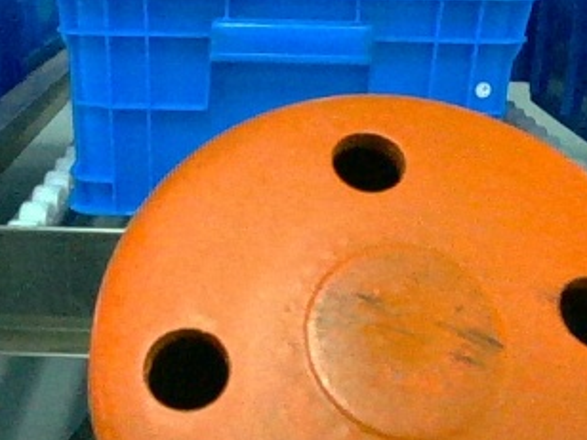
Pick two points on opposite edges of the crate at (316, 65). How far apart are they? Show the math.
Actual span ≈ 29.7 cm
Opposite edges: (73, 85), (515, 50)
Apparent span = sqrt((515 - 73)^2 + (85 - 50)^2) = 443 px
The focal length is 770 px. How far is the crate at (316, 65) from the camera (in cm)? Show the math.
Distance = focal length * actual span / apparent span = 770 * 29.7 / 443 = 51.6 cm
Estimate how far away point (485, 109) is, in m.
0.53
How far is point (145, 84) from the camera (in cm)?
51.2
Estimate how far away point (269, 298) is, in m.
0.08
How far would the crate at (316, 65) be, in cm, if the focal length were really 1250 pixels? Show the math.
Distance = focal length * actual span / apparent span = 1250 * 29.7 / 443 = 83.8 cm
